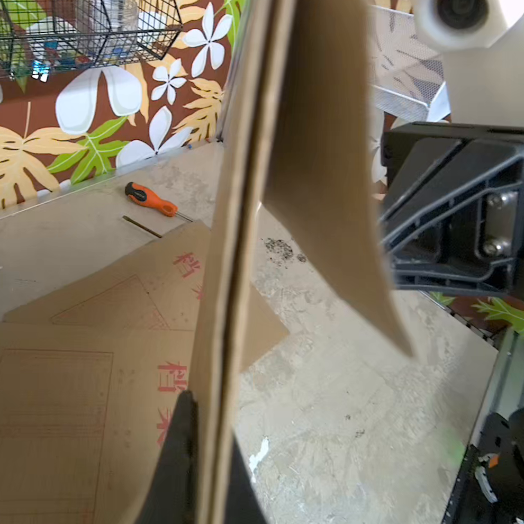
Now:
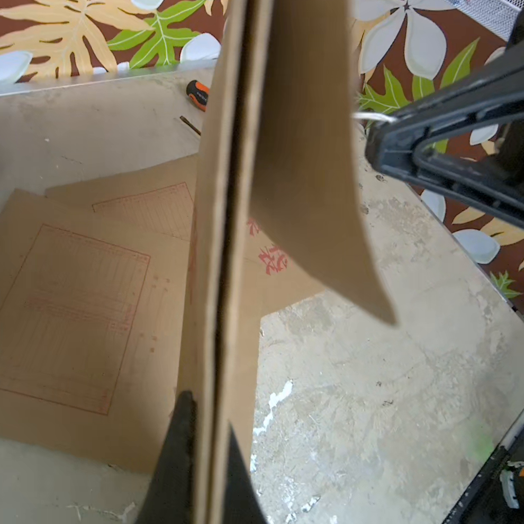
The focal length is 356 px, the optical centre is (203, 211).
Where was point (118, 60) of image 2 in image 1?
[59, 179]
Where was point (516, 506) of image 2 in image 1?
[495, 499]
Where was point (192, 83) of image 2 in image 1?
[129, 185]
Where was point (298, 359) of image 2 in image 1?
[269, 414]
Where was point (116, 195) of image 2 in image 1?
[73, 303]
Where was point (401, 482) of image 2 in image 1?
[389, 509]
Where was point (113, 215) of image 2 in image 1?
[72, 322]
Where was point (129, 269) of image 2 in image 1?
[94, 370]
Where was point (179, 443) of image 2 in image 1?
on the gripper
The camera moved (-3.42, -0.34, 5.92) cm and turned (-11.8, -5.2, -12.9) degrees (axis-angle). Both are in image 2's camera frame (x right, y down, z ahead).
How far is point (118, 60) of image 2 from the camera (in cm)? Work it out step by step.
In image 1: (59, 179)
Lens distortion: small, but non-square pixels can throw off triangulation
Depth ≈ 64.0 cm
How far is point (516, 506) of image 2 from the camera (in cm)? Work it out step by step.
In image 1: (495, 499)
Lens distortion: small, but non-square pixels can throw off triangulation
Depth ≈ 39.7 cm
